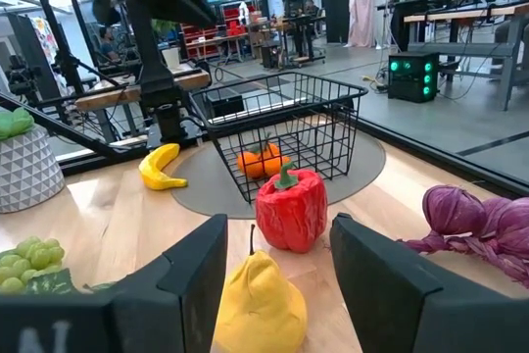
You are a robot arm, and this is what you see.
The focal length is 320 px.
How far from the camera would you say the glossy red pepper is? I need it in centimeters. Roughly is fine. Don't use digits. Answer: Thirty-one centimetres
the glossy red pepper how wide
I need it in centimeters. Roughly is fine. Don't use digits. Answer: Eight centimetres
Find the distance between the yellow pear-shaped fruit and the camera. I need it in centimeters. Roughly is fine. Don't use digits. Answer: Twenty-one centimetres
